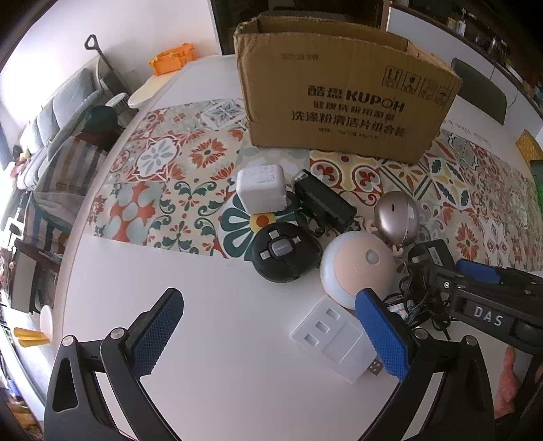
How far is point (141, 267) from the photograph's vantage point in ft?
0.668

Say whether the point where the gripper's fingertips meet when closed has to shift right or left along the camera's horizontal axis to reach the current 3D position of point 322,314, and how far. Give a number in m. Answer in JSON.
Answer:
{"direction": "right", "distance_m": 0.044}

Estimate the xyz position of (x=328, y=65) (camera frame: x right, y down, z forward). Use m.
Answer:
(0.052, -0.145, 0.135)

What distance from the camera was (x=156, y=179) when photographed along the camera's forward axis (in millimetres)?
254

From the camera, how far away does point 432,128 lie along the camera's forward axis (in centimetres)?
16.3

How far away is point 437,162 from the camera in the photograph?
0.775 ft

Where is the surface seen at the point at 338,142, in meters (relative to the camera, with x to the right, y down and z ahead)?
(0.083, -0.106, 0.226)

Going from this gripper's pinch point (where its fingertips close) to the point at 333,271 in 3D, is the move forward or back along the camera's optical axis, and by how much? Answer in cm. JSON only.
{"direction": "forward", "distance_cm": 3.1}

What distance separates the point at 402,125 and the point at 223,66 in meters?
0.466

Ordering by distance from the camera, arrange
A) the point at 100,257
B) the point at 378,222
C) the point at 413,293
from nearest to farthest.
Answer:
the point at 413,293
the point at 378,222
the point at 100,257

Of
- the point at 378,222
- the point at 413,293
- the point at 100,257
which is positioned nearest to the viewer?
the point at 413,293

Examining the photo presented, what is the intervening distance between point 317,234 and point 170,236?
15.8cm

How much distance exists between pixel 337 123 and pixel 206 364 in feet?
0.918

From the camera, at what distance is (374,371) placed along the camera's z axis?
5.67 inches

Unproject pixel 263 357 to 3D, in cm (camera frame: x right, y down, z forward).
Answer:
(-0.5, 11.3, 16.1)

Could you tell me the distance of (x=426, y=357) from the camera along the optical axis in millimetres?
49

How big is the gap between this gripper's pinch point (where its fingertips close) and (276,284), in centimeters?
6.0

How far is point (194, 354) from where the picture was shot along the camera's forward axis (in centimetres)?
16.5

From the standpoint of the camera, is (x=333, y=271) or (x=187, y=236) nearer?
(x=333, y=271)

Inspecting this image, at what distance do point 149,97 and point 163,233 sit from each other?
1.154 meters

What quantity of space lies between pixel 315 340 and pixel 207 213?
168 millimetres

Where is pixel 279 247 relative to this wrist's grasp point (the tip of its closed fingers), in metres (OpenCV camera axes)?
(0.008, -0.021, 0.043)

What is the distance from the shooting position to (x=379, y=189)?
221 millimetres

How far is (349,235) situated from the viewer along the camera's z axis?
173mm

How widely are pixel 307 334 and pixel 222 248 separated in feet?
0.379

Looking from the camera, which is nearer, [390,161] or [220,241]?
[220,241]

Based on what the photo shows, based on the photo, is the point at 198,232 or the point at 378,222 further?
the point at 198,232
